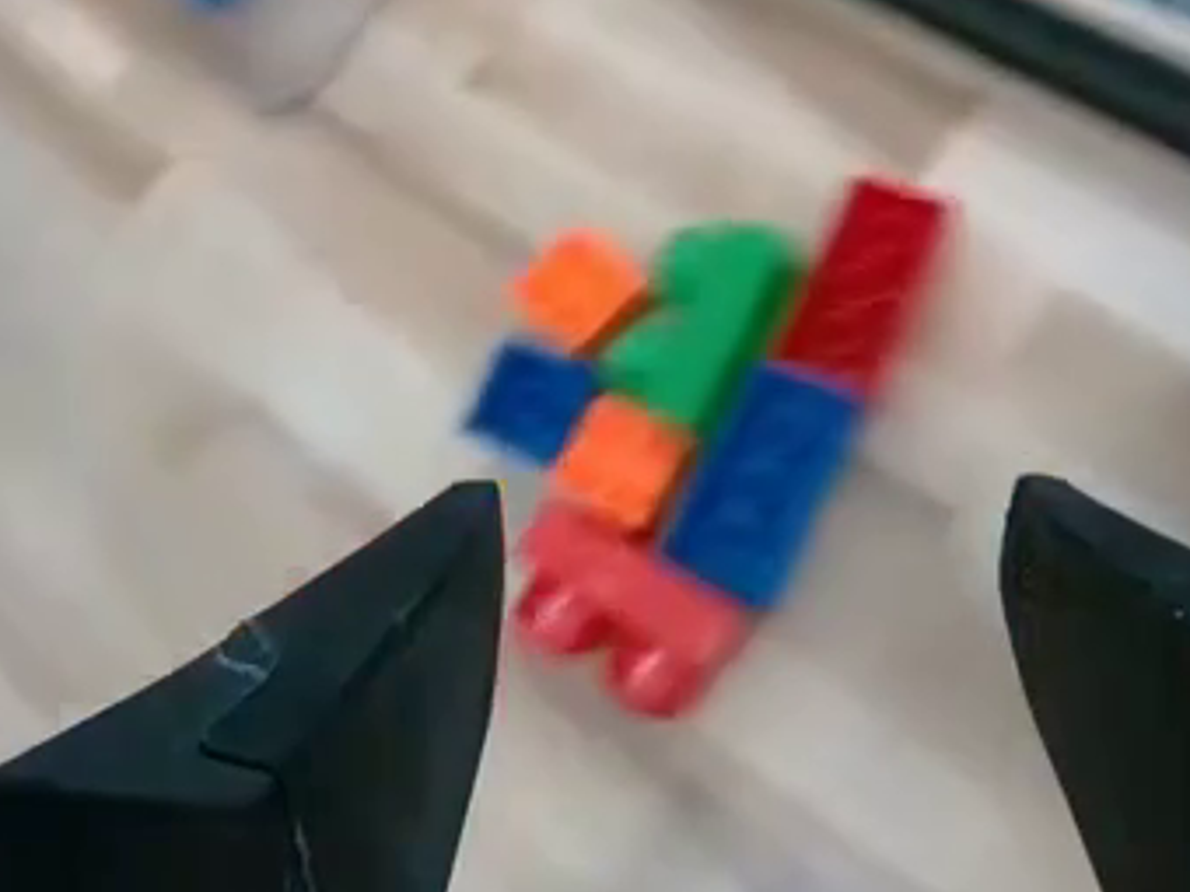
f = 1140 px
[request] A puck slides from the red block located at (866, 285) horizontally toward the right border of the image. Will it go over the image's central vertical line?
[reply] no
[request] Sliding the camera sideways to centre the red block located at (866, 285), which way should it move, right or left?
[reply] right
